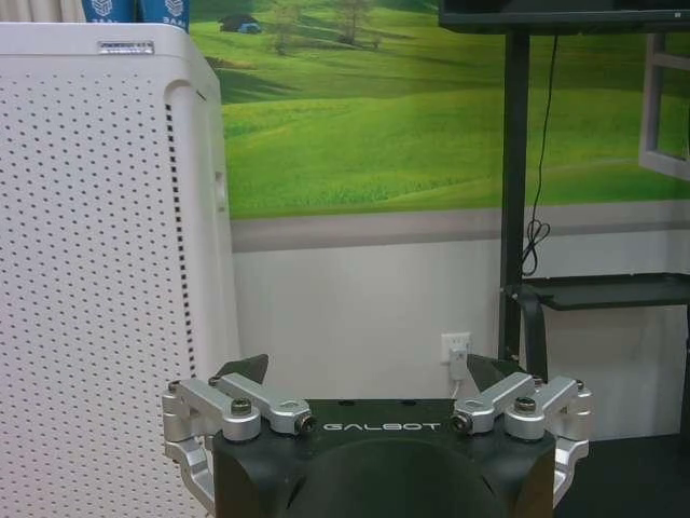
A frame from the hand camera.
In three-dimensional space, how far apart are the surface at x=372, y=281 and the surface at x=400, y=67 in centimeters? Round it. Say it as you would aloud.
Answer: fifty-five centimetres
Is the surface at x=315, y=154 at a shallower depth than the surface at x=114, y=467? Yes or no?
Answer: no
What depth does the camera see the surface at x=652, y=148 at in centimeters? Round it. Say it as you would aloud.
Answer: one hundred fifteen centimetres
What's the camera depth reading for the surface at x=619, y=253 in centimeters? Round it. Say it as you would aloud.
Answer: one hundred nineteen centimetres
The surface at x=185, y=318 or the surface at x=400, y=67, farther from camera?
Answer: the surface at x=400, y=67
